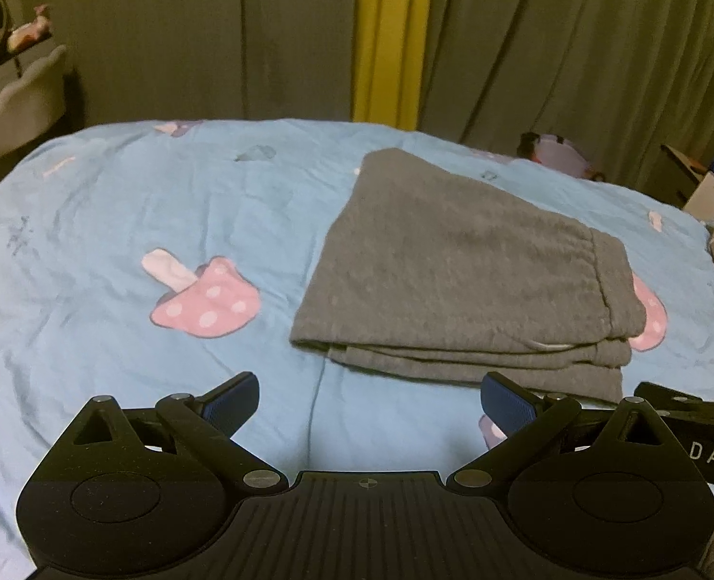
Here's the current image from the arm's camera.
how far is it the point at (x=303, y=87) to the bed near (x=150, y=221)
Best guess: 0.855 m.
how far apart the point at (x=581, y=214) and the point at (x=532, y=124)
I'd say 0.780 m.
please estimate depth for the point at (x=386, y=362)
It's 0.270 m away.
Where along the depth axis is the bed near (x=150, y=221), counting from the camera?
The camera is 0.382 m from the bed near (x=150, y=221).
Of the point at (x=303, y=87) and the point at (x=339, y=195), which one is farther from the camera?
I think the point at (x=303, y=87).
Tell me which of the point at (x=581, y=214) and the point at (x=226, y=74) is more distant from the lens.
The point at (x=226, y=74) is further away.
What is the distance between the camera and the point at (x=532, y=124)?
Estimated at 1.031 m.
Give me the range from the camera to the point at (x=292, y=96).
I'd estimate 1.036 m.
